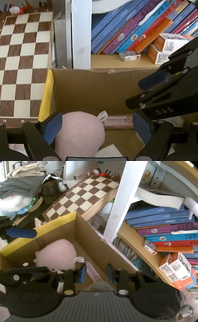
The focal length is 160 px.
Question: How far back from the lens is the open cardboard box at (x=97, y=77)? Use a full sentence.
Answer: The z-distance from the camera to the open cardboard box at (x=97, y=77) is 26.2 cm.

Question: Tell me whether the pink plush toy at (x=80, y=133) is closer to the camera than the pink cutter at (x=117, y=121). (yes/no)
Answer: Yes

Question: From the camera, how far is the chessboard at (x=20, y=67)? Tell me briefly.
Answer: The depth of the chessboard at (x=20, y=67) is 28.1 cm.

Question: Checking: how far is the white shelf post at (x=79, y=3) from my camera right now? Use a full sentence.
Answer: The depth of the white shelf post at (x=79, y=3) is 27.3 cm.

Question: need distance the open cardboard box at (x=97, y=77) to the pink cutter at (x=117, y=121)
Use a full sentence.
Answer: The 3D distance between the open cardboard box at (x=97, y=77) and the pink cutter at (x=117, y=121) comes to 9.8 cm.

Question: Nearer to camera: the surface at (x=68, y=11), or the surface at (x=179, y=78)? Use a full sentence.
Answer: The nearer to the camera, of the surface at (x=68, y=11) and the surface at (x=179, y=78), is the surface at (x=179, y=78).

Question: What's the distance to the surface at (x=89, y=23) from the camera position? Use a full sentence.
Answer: The z-distance from the camera to the surface at (x=89, y=23) is 30.1 cm.

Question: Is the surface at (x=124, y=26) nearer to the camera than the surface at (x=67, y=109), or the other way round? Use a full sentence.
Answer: Comparing the surface at (x=67, y=109) and the surface at (x=124, y=26), the smaller distance from the camera belongs to the surface at (x=67, y=109).

